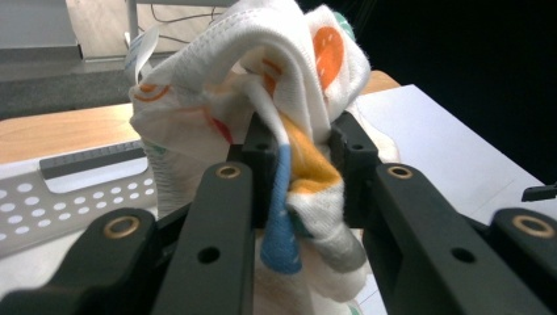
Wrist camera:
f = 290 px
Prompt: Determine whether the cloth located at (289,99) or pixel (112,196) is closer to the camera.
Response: cloth located at (289,99)

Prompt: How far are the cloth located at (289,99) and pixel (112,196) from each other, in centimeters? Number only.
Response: 24.2

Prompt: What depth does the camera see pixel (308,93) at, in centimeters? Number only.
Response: 9.4

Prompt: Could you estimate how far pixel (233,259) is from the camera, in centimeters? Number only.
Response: 5.3

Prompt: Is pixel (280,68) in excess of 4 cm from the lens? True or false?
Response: True.

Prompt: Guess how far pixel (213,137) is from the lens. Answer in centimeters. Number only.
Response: 11.0

